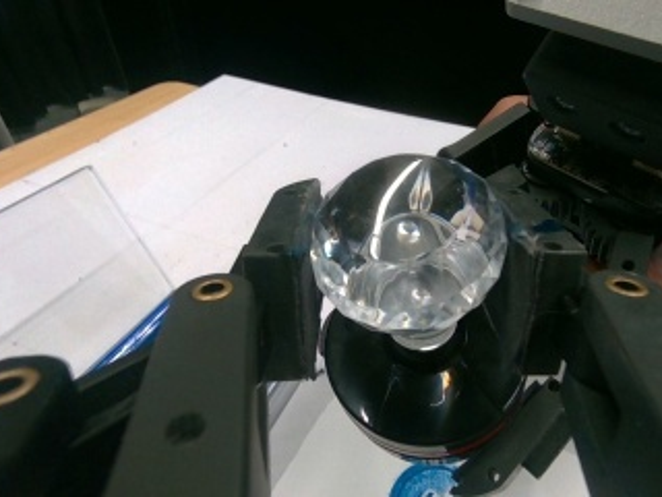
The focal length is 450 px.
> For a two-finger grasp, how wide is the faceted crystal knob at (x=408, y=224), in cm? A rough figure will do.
around 4 cm
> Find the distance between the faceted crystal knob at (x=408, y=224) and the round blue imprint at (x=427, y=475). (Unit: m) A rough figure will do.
around 0.16 m
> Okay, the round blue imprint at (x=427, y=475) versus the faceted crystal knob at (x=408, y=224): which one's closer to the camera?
the faceted crystal knob
